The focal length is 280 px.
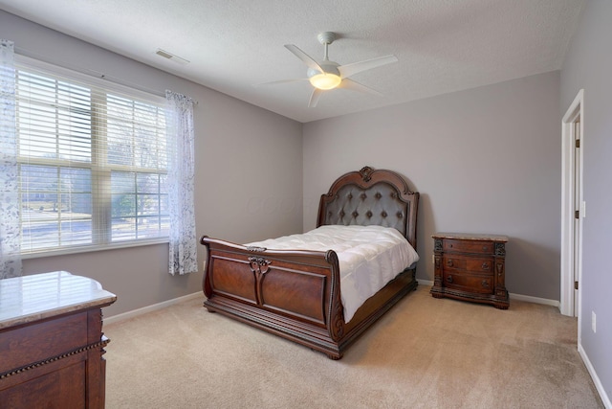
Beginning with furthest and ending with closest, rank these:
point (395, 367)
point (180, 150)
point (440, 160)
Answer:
point (440, 160), point (180, 150), point (395, 367)

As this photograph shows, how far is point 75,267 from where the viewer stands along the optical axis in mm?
2625

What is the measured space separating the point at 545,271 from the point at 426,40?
2968mm

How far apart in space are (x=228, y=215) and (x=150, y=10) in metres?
2.47

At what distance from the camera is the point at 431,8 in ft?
7.03

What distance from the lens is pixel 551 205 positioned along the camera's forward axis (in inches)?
129

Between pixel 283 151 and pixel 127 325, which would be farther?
pixel 283 151

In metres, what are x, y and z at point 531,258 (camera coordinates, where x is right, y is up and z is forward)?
(2.73, -0.65, 3.39)

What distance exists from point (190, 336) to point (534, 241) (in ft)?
13.0

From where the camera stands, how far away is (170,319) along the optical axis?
2.93m

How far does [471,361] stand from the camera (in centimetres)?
213

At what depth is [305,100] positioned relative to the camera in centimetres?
415

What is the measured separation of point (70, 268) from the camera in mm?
2592

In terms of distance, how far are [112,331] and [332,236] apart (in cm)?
261

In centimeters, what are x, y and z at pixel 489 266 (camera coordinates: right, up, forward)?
(213, -72, 325)

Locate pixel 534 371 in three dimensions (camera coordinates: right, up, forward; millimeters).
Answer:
(1632, -1191, 2004)

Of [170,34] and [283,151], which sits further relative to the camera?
[283,151]

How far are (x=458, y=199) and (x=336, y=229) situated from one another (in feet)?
5.72

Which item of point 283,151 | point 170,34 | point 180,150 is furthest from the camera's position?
point 283,151

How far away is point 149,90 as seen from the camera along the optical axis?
10.3ft

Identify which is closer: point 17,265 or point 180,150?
point 17,265

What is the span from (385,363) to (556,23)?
3088 millimetres

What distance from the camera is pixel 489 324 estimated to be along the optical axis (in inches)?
109
